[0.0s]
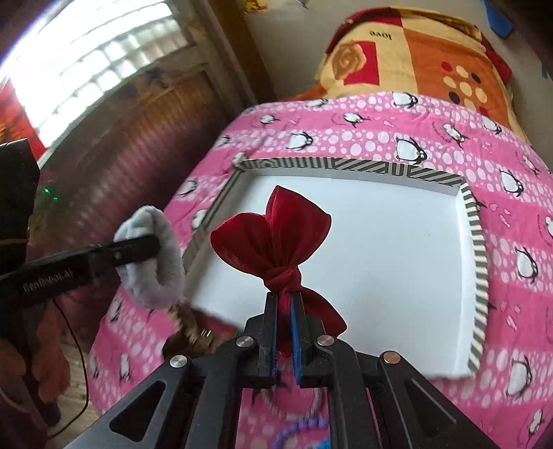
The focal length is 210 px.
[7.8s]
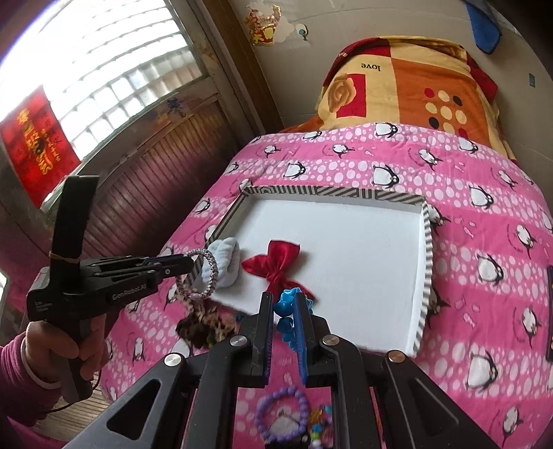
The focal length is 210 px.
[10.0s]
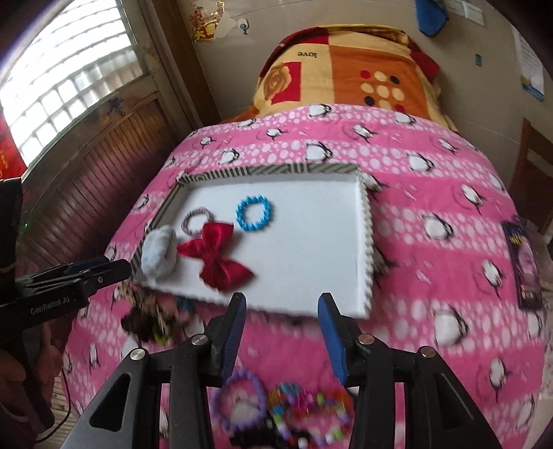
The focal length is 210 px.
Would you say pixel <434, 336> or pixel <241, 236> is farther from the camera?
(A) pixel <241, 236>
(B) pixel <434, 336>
A
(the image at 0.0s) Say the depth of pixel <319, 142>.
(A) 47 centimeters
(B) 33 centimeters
B
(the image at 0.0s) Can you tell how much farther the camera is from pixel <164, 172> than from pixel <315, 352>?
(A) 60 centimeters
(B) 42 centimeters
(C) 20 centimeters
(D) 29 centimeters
B
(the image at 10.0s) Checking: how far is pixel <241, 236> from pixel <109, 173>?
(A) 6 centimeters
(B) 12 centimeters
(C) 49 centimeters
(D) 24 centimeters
C
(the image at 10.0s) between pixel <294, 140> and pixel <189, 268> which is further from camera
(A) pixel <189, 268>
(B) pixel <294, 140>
B
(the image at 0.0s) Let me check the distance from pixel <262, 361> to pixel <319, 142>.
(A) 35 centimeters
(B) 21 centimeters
A
